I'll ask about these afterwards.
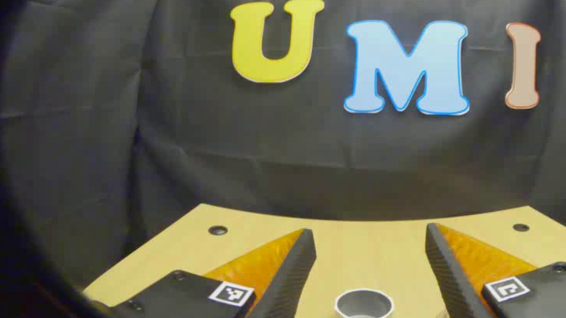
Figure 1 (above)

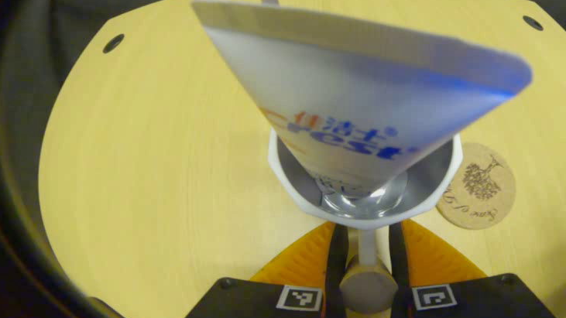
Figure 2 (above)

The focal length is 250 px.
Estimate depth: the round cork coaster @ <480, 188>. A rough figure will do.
about 20 cm
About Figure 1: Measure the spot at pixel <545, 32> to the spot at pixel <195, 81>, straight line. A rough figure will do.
about 121 cm
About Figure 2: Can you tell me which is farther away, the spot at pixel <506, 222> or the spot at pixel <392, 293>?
the spot at pixel <506, 222>
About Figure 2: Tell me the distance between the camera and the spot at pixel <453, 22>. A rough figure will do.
about 29 cm
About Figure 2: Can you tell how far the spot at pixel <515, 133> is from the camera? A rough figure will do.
about 21 cm
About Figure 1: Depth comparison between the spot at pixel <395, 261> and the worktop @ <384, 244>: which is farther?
the worktop @ <384, 244>
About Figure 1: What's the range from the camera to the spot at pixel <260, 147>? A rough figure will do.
about 81 cm
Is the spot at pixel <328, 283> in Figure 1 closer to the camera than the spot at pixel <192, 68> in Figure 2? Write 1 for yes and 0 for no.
0
